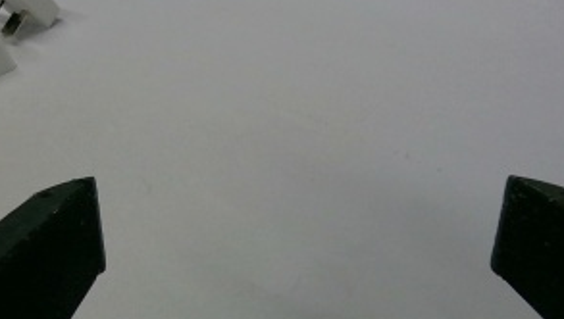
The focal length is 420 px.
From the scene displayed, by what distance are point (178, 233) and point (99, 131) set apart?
0.264ft

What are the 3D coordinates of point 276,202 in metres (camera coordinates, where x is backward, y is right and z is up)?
(-0.177, -0.003, -0.018)

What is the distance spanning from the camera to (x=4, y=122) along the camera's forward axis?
215 mm

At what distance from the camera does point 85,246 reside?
3.23 inches

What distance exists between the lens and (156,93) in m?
0.231

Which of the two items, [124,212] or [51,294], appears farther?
[124,212]

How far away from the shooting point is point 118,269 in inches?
6.10

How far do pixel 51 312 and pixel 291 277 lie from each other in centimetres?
9.6

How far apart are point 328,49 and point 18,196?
0.187m

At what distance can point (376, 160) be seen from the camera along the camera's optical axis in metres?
0.194

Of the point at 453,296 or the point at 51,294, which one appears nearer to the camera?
the point at 51,294

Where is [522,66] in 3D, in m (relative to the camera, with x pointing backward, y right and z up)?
(-0.245, 0.137, 0.053)

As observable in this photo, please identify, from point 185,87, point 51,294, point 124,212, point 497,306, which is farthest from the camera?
point 185,87

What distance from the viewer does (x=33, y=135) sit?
20.7 centimetres

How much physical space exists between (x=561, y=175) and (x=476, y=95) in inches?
2.37

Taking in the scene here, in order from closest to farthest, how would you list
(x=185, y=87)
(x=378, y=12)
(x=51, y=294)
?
(x=51, y=294), (x=185, y=87), (x=378, y=12)

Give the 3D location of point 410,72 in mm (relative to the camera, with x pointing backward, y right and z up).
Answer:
(-243, 73, 50)

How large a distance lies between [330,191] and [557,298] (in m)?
0.106

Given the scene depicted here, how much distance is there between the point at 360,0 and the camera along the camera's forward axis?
0.305 metres

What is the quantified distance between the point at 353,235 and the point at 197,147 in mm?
85

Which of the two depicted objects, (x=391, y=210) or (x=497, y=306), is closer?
(x=497, y=306)

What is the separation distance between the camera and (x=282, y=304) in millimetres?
146

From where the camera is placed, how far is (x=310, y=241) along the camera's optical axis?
0.539 feet
